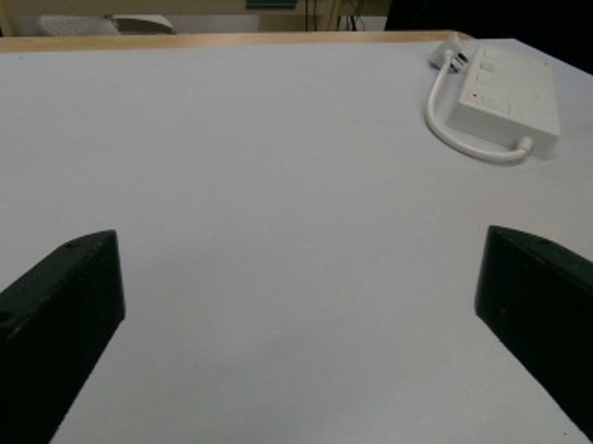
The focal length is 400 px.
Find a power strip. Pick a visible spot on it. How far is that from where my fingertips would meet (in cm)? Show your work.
Where the fingertips would meet: pixel (291, 248), depth ≈ 11.4 cm
Power strip: pixel (504, 111), depth ≈ 34.4 cm
Ahead = object depth - fingertip depth = 34.4 - 11.4 = 23.0 cm
Right of the fingertips ≈ 20.3 cm
Down from the fingertips ≈ -10.3 cm
Straight-line distance = √(ahead² + right² + down²) = √(23.0² + 20.3² + (-10.3)²) = 32.4 cm
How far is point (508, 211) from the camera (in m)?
0.281
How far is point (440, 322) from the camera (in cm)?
20.4
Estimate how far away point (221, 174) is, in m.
0.268
